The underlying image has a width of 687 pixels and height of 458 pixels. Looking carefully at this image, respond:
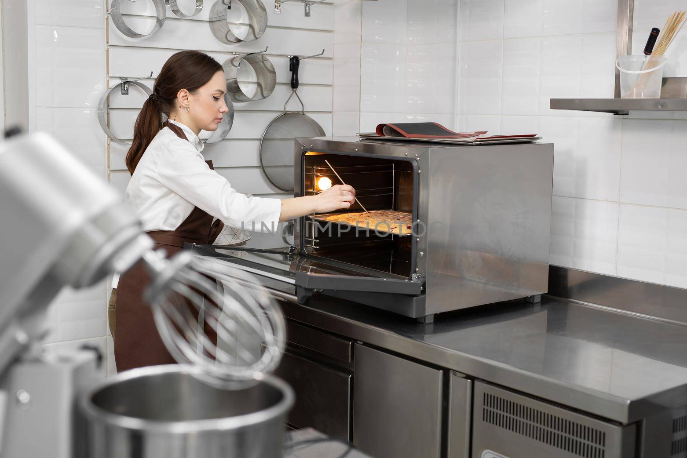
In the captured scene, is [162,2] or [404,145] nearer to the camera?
[404,145]

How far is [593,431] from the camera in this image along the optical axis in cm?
138

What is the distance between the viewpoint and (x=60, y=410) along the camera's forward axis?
0.64 meters

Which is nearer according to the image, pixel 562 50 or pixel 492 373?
pixel 492 373

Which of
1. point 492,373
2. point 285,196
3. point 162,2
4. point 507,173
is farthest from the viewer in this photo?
point 285,196

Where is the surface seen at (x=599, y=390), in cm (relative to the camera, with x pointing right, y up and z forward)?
(51, -32, 137)

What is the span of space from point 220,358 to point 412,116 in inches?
59.0

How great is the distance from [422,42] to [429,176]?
1124 millimetres

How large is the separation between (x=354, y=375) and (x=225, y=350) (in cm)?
92

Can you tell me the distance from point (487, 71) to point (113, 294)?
4.96 ft

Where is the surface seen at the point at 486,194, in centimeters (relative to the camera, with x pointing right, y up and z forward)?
(38, 9, 184)

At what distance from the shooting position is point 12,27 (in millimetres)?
2182

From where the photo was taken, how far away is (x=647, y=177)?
198 centimetres

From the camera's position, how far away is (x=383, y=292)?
1.71m

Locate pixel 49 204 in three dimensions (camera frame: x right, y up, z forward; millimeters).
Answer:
(-251, 21, 582)

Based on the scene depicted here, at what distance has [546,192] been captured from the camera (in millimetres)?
1981

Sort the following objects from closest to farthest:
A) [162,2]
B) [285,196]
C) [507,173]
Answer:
[507,173] → [162,2] → [285,196]

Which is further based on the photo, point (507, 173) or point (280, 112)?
point (280, 112)

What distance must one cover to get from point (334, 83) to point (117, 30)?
0.88 meters

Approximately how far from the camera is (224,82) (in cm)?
209

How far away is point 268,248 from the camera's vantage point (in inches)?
103

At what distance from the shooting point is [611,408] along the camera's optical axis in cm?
133

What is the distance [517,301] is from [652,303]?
0.37 meters
